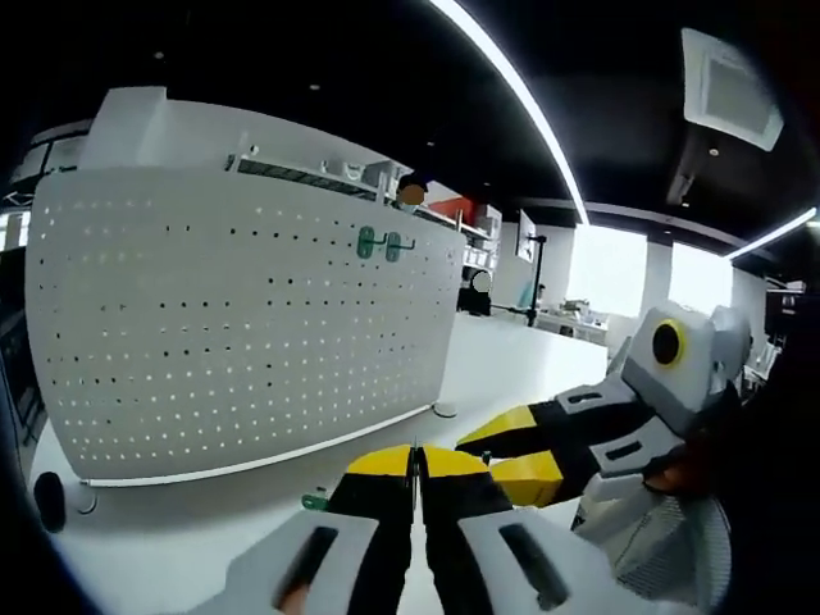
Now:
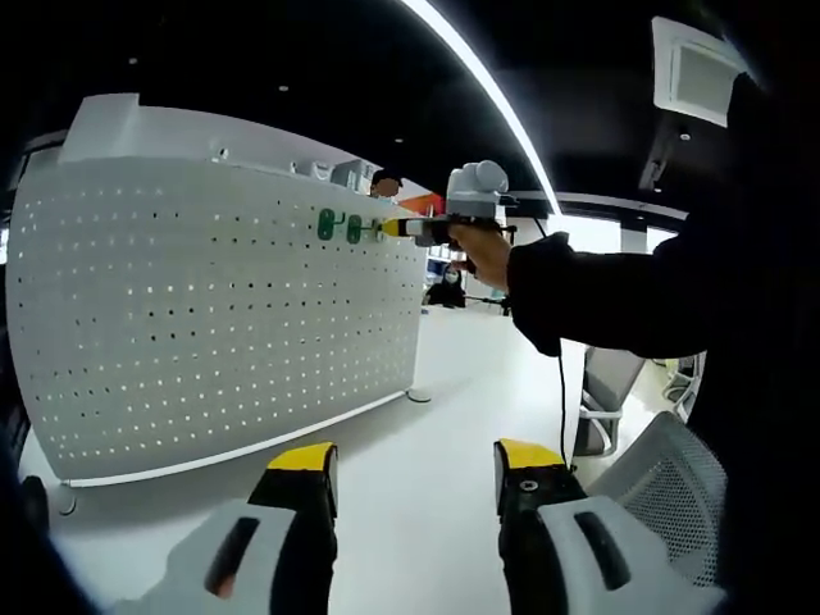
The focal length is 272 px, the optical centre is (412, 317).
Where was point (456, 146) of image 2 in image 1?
[487, 151]
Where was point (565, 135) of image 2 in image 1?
[596, 145]
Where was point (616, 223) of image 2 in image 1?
[643, 236]
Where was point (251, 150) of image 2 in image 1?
[281, 147]
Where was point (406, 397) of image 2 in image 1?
[432, 412]
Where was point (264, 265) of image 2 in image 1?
[301, 284]
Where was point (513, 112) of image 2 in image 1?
[544, 120]
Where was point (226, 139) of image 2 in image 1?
[255, 135]
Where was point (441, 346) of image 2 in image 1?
[467, 358]
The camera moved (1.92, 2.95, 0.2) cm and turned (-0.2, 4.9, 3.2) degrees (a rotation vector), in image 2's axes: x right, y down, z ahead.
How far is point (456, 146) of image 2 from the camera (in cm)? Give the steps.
In image 1: (487, 151)
Lens distortion: too large to triangulate
Estimated depth ~ 325.7 cm
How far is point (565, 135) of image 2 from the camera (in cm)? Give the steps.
In image 1: (596, 145)
Lens distortion: too large to triangulate
Estimated depth ~ 240.2 cm
